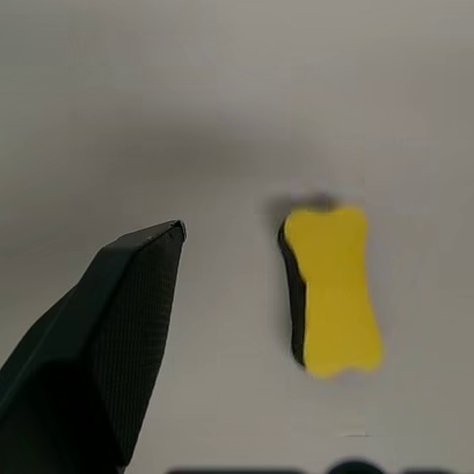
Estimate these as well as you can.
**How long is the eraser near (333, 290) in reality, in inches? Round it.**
3 in

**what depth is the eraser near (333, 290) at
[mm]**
188 mm

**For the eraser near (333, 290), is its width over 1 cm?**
yes

